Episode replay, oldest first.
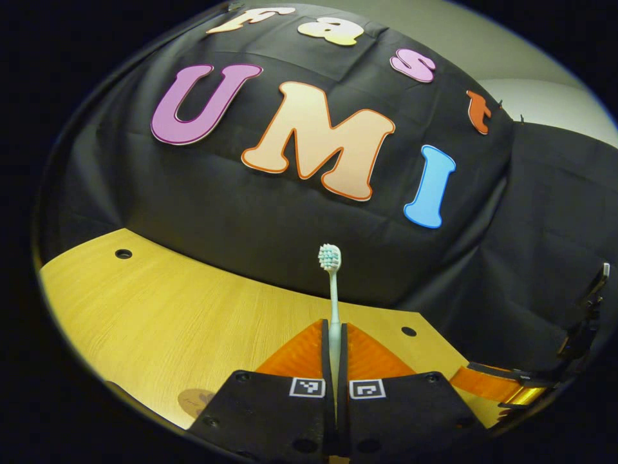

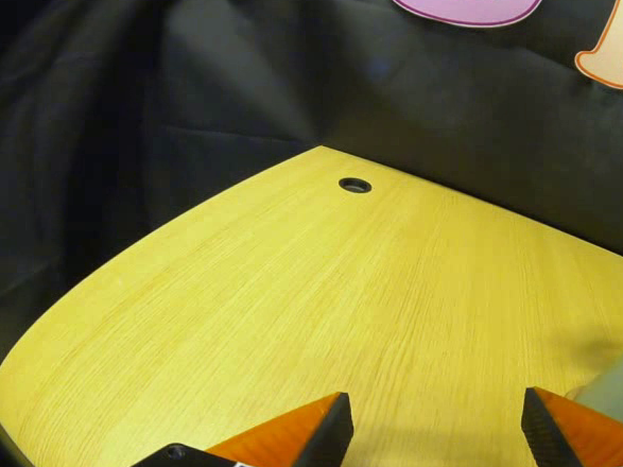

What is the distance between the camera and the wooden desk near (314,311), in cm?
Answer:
29.9
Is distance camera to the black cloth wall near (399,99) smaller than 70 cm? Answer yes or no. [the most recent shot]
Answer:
Yes.
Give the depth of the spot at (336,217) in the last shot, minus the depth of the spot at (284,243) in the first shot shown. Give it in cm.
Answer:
-9.5
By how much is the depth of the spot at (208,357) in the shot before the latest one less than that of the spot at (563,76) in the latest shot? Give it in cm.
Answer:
12.3
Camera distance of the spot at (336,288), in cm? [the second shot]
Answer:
33.0
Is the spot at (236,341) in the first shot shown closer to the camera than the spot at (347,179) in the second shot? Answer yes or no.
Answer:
Yes.
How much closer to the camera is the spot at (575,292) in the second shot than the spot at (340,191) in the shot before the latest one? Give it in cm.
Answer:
15.6
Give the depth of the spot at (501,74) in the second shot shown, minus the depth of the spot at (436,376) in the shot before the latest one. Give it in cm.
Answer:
37.9
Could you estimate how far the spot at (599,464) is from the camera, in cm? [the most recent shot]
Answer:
5.0
